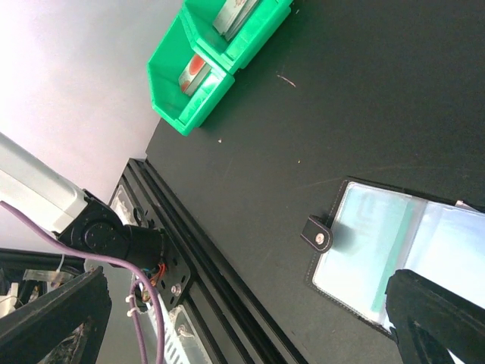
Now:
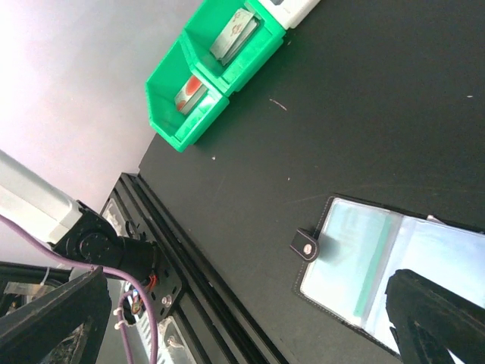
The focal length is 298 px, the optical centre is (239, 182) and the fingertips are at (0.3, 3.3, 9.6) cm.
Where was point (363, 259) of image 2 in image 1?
[382, 249]
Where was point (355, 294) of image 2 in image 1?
[372, 288]
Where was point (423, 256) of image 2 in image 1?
[450, 247]
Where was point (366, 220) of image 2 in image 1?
[385, 206]
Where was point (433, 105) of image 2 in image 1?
[464, 72]
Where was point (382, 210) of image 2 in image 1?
[403, 195]
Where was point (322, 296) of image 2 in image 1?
[336, 289]
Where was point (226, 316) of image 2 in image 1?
[236, 306]
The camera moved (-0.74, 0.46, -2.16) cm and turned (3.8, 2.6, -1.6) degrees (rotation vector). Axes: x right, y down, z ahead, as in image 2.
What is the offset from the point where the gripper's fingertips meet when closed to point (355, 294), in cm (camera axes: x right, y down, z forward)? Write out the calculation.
Same point in image 1: (372, 288)
Lens distortion: small
Corrected for the turn = (372, 288) rotated by (-3.8, -2.6, 1.6) degrees = (356, 312)
Parallax in y = 312 - 294 = 18 px
Pixels from centre = 312 - 182 = 130 px
Depth = (focal length * move down - pixels from centre * move ahead) / parallax = (298 * 0.46 - 130 * (-2.16)) / 18 = (137.08 - (-280.8)) / 18 = 417.88 / 18 = 23.2 cm
Right of the camera = (x - centre x) * depth / focal length = (355 - 239) * 23.2 / 298 = 9.0 cm
Down from the camera = (y - centre y) * depth / focal length = (294 - 182) * 23.2 / 298 = 8.7 cm
From the fingertips = (right, down, depth) - fingertips = (9.0, 8.7, 23.2) - (0.3, 3.3, 9.6) = (8.7, 5.4, 13.6) cm
Would closing now pinch that exact spot? no
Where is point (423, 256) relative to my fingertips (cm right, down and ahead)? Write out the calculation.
Same point in image 1: (450, 247)
Lens distortion: small
Corrected for the turn = (450, 247) rotated by (-3.8, -2.6, 1.6) degrees = (432, 271)
Parallax in y = 271 - 256 = 15 px
Pixels from centre = 271 - 182 = 89 px
Depth = (focal length * move down - pixels from centre * move ahead) / parallax = (298 * 0.46 - 89 * (-2.16)) / 15 = (137.08 - (-192.24)) / 15 = 329.32 / 15 = 22.0 cm
Right of the camera ~ 13.8 cm
Down from the camera ~ 5.5 cm
From the fingertips = (right, down, depth) - fingertips = (13.8, 5.5, 22.0) - (0.3, 3.3, 9.6) = (13.5, 2.2, 12.4) cm
Would closing now pinch that exact spot? no
